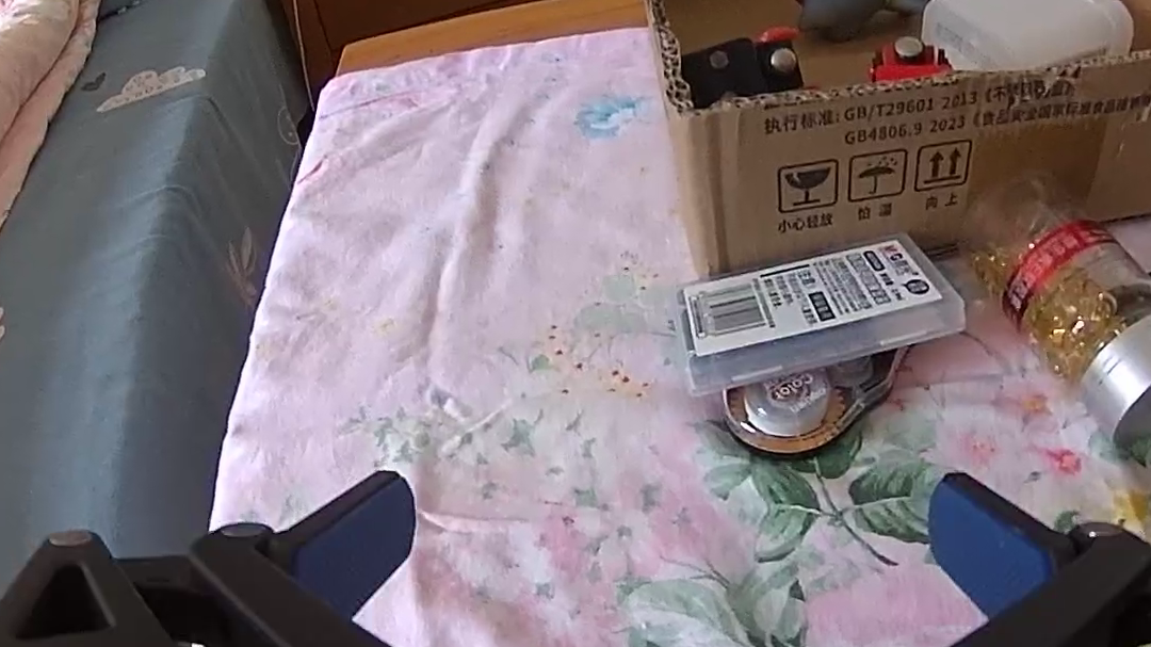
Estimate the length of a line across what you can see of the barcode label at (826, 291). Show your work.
True size ~ 8.0 cm
Edge pixels: (690, 322), (931, 268)
Size in the image = sqrt((931 - 690)**2 + (322 - 268)**2) = 247 px
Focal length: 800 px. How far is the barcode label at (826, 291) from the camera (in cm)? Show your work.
Distance from the camera = focal length * true size / size in the image = 800 * 8.0 / 247 = 25.9 cm
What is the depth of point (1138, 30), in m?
0.339
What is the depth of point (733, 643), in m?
0.193
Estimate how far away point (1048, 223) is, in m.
0.235
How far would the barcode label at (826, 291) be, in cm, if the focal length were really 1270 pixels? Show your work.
Distance from the camera = focal length * true size / size in the image = 1270 * 8.0 / 247 = 41.1 cm
